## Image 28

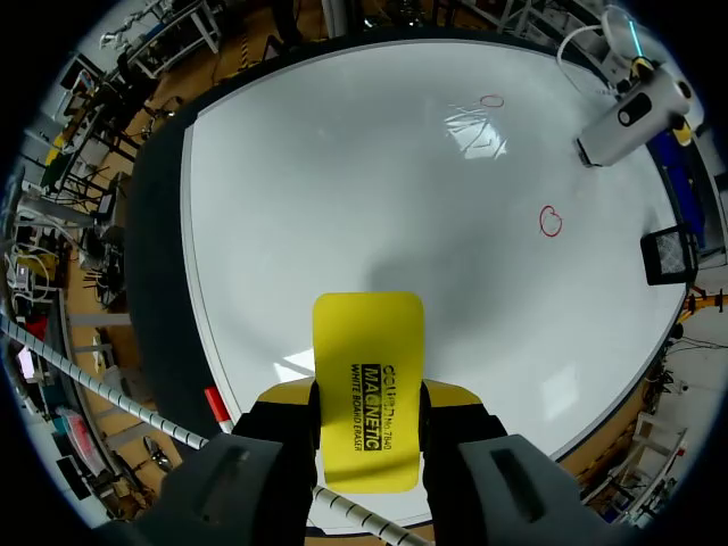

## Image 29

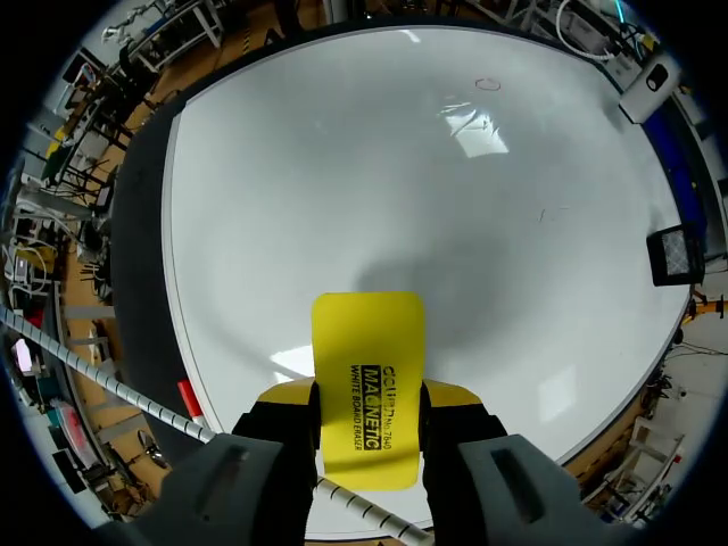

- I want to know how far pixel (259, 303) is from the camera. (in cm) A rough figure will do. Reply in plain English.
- Around 17 cm.
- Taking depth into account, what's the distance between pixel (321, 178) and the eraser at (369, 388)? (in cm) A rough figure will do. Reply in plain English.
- 15 cm
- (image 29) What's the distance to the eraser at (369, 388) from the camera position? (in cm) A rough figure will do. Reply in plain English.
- Approximately 9 cm.
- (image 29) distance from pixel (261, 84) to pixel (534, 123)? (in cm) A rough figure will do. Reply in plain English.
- Approximately 31 cm.
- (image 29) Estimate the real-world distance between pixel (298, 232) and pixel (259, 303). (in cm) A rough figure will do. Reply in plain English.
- Best guess: 6 cm.
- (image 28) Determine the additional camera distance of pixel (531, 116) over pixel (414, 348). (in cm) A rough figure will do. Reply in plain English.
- I'd say 10 cm.
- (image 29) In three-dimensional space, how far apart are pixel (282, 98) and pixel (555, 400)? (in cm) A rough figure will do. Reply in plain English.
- Close to 39 cm.
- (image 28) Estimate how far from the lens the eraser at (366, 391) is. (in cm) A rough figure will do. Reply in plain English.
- 9 cm, roughly.
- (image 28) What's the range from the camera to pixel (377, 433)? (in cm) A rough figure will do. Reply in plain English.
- Looks like 9 cm.
